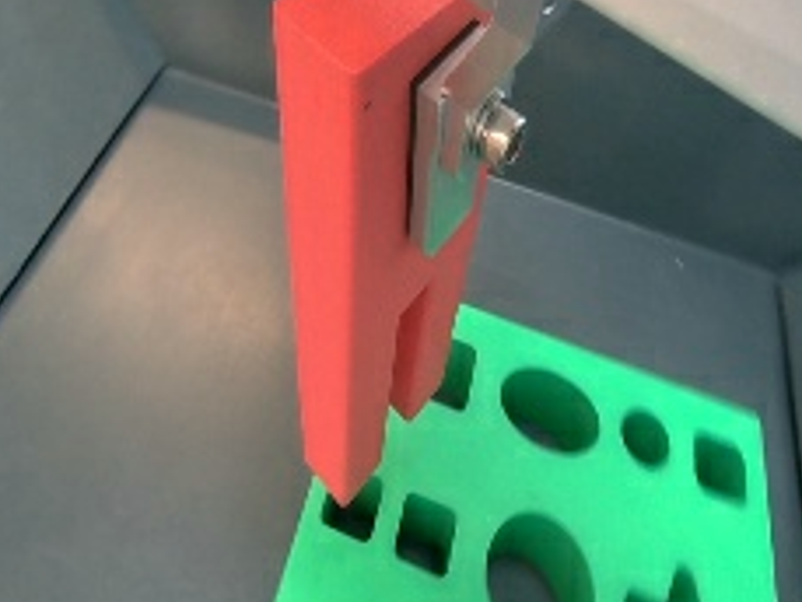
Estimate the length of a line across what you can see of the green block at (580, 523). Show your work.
True size ≈ 24.0 cm
Edge pixels: (302, 523), (768, 523)
Size in the image = 768 − 302 = 466 px
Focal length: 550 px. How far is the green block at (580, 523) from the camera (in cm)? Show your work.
Depth = focal length × true size / size in the image = 550 × 24.0 / 466 = 28.3 cm
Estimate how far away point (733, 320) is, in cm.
40.1
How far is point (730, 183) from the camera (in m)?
0.40
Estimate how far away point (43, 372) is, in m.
0.36
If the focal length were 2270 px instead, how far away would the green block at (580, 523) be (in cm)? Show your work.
Depth = focal length × true size / size in the image = 2270 × 24.0 / 466 = 116.9 cm
